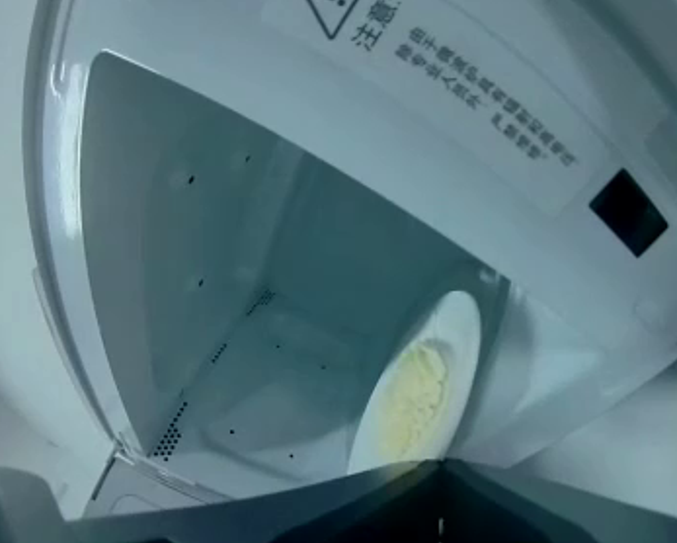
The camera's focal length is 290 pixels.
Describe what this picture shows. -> A gripper is at the opening of a white microwave, with a white dish of pale yellow food at the right side of the opening.
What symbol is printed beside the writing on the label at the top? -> A warning triangle
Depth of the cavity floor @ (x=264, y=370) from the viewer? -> about 37.1 centimeters
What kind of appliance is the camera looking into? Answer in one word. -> Microwave
